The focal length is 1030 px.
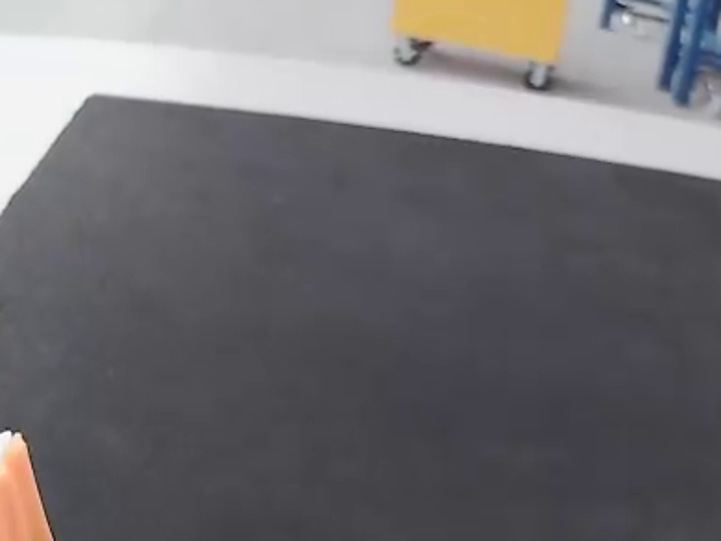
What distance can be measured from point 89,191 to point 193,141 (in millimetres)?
135

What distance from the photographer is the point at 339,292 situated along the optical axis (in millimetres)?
586

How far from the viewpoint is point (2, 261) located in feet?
1.837

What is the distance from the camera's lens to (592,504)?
0.436 metres

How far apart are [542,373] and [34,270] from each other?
0.950 feet

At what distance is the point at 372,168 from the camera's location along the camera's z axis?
30.60 inches

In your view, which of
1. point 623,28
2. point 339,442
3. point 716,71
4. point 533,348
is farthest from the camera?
point 623,28

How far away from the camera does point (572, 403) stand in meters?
0.510

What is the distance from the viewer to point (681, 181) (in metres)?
0.876

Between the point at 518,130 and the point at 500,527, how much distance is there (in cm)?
58.0

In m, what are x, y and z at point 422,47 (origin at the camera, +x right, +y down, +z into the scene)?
(0.252, -0.942, 4.211)

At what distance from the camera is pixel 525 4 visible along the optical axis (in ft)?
12.979

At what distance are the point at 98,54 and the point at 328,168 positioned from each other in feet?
1.180

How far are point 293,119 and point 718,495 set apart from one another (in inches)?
20.71

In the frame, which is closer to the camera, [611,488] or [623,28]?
[611,488]

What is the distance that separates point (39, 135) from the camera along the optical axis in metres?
0.754

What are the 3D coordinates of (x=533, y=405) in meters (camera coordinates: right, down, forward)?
(0.086, 0.067, 0.503)

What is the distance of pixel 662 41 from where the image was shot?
539.8cm

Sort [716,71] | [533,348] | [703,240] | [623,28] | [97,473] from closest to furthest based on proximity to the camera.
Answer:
1. [97,473]
2. [533,348]
3. [703,240]
4. [716,71]
5. [623,28]

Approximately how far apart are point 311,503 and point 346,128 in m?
0.493

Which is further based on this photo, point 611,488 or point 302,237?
point 302,237

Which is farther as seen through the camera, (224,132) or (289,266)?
(224,132)

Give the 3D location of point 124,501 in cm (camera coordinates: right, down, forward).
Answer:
(-9.7, 9.3, 39.7)
